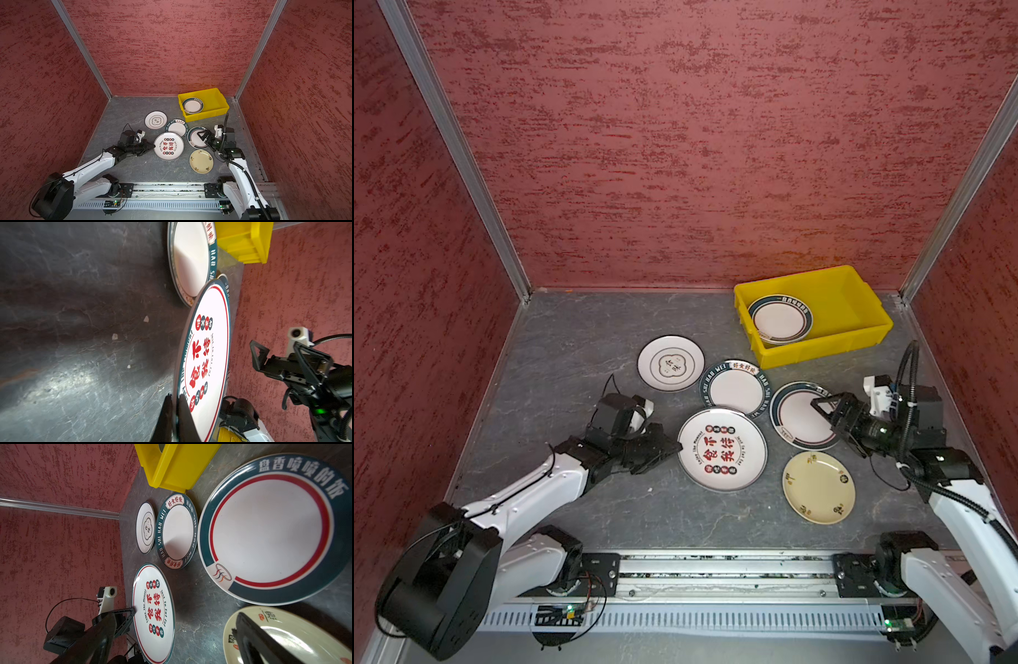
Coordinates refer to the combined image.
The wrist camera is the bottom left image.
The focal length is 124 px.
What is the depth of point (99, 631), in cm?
7.8
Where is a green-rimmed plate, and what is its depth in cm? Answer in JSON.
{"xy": [266, 529], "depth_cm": 16.3}
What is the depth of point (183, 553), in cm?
30.0
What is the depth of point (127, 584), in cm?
73.3
